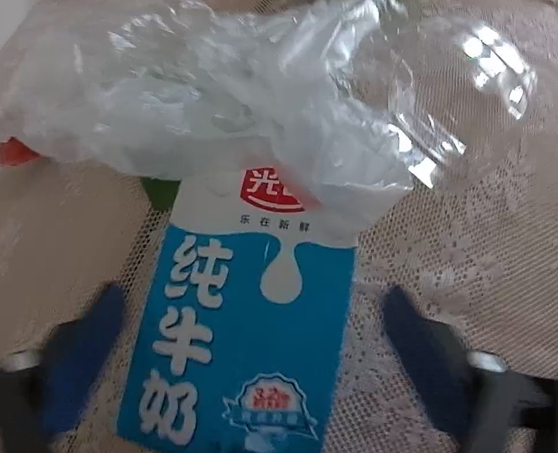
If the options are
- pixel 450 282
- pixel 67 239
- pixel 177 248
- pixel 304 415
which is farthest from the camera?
pixel 67 239

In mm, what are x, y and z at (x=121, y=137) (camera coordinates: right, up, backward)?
(-41, 23, -84)

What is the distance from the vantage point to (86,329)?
0.085 m

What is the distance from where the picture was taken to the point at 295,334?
9.9 cm

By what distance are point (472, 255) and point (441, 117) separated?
0.246 ft

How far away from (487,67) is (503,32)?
0.053 meters

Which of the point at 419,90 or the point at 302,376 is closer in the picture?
the point at 302,376

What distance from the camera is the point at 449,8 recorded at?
7.99 inches

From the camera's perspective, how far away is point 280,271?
105mm

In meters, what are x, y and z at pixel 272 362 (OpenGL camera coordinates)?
(-0.001, -0.039, -0.096)

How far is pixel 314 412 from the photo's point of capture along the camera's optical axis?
0.297 feet

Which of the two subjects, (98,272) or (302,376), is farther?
(98,272)

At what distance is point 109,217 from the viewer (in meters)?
0.164

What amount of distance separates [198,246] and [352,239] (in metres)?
0.048

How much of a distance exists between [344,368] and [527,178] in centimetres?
13.2

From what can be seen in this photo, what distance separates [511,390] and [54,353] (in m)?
0.110

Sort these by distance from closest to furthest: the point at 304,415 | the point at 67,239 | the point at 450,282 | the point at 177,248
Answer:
the point at 304,415, the point at 177,248, the point at 450,282, the point at 67,239

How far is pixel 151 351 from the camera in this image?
0.100 metres

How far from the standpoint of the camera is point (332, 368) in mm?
95

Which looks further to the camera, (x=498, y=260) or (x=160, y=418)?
(x=498, y=260)

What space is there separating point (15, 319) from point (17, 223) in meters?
0.059

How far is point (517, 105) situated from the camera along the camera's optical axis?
16.8cm

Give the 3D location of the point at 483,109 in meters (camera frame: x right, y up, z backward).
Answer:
(0.116, 0.063, -0.169)
